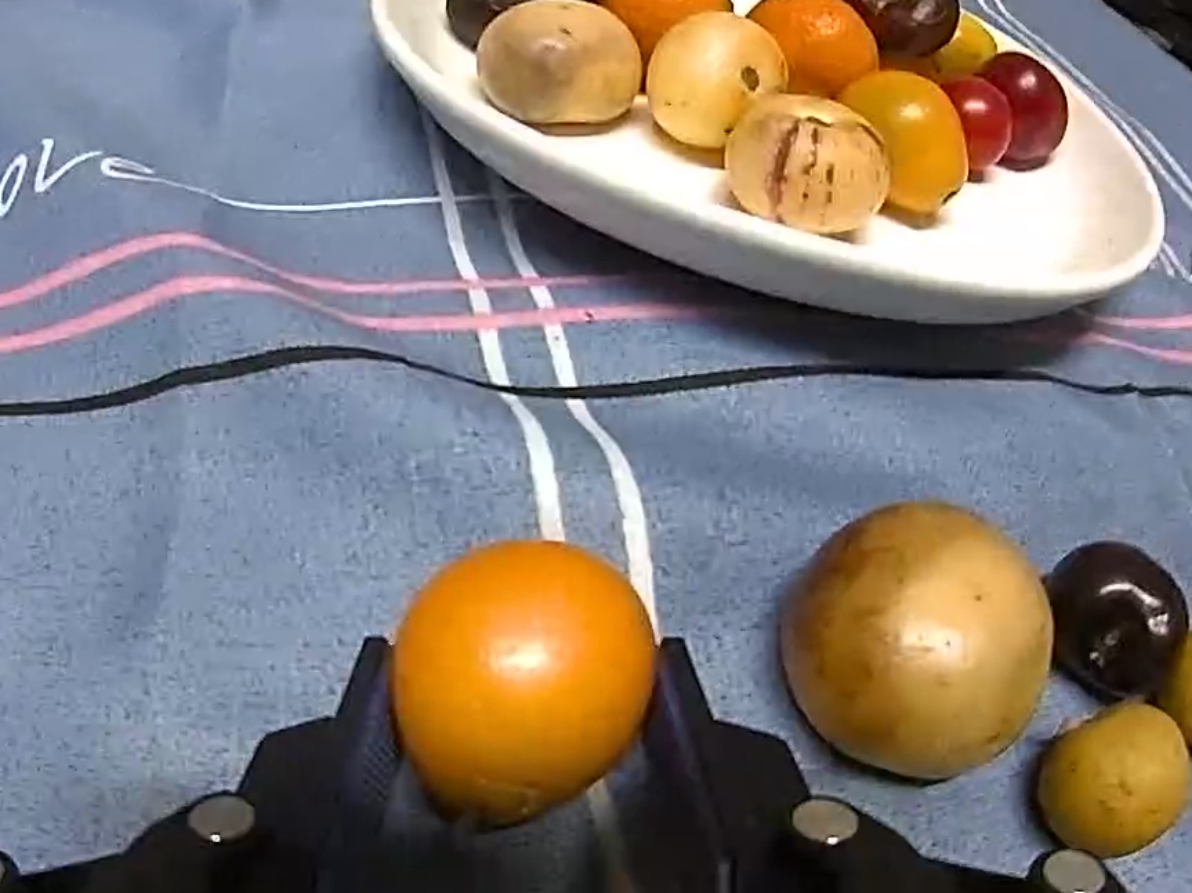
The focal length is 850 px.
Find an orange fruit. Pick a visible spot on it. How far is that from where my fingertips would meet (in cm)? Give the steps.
Where the fingertips would meet: pixel (517, 664), depth ~ 13.1 cm
Orange fruit: pixel (522, 681), depth ~ 9.9 cm
Forward = object depth - fingertip depth = 9.9 - 13.1 = -3.2 cm
Right of the fingertips ~ 0.1 cm
Down from the fingertips ~ -0.6 cm
Distance = sqrt(forward**2 + right**2 + down**2) = sqrt((-3.2)**2 + 0.1**2 + (-0.6)**2) = 3.3 cm
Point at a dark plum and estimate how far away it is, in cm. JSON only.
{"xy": [1116, 614], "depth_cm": 12.3}
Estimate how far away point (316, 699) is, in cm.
12.1
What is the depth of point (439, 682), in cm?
10.1
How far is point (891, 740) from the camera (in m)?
0.11
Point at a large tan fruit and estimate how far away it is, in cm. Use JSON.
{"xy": [919, 639], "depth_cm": 10.8}
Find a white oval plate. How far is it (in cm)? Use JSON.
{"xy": [1044, 243], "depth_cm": 21.8}
